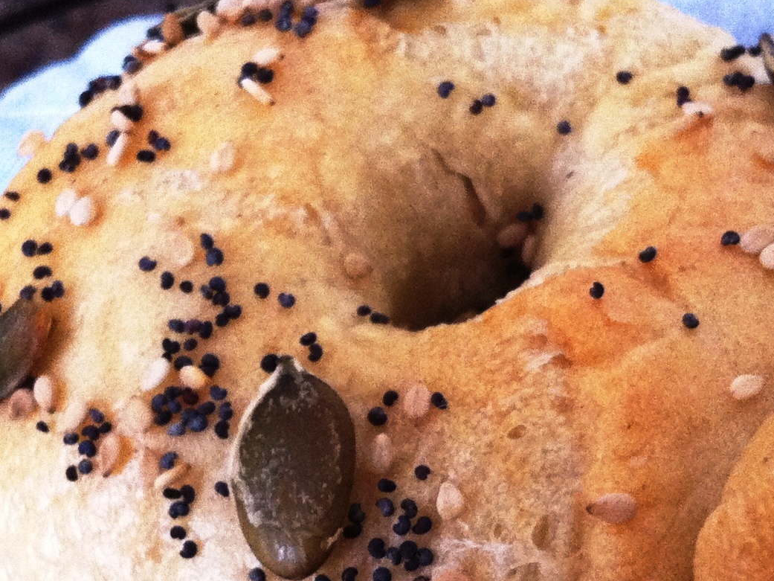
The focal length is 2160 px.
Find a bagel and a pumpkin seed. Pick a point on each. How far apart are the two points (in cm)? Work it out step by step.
Bagel: at (401, 400), depth ≈ 14.0 cm
Pumpkin seed: at (293, 470), depth ≈ 13.6 cm
Offset in the image plane ≈ 0.8 cm
Depth offset = 14.0 - 13.6 = 0.4 cm
Straight-line distance = √(offset in the image plane² + depth offset²) = √(0.8² + 0.4²) = 0.9 cm
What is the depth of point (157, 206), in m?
0.151
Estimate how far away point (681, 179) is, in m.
0.149
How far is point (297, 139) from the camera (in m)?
0.153
